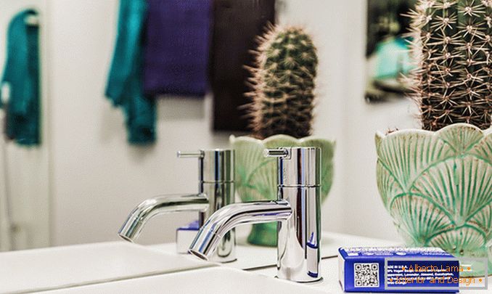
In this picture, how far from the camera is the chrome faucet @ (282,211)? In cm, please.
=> About 93 centimeters
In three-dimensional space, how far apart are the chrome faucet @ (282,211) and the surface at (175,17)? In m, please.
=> About 0.30 meters
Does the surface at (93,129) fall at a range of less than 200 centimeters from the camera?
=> Yes
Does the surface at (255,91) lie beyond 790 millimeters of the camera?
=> Yes
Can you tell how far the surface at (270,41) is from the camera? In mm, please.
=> About 1154 millimeters
